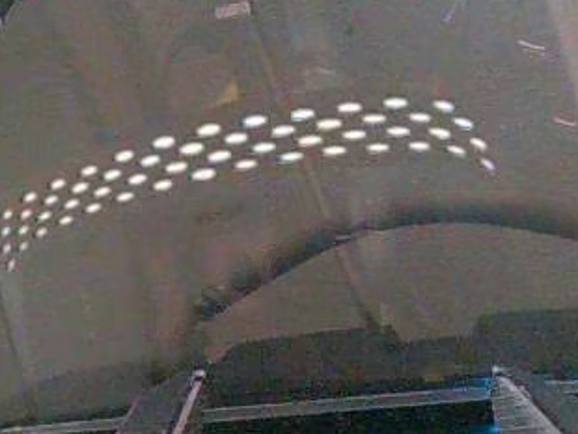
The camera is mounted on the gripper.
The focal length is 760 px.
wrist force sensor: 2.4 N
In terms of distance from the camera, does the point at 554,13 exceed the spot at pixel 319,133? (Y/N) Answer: N.
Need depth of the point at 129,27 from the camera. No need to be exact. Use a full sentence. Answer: From where the picture was taken, the point at 129,27 is about 36 centimetres away.
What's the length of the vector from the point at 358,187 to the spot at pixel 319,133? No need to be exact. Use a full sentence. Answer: Measured in 3D, the distance from the point at 358,187 to the spot at pixel 319,133 is 3 centimetres.
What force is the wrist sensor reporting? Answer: 2.4 N
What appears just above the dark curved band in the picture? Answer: rows of bright white spots
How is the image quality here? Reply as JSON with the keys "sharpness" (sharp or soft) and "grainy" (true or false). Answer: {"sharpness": "soft", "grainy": true}
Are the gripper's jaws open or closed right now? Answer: open
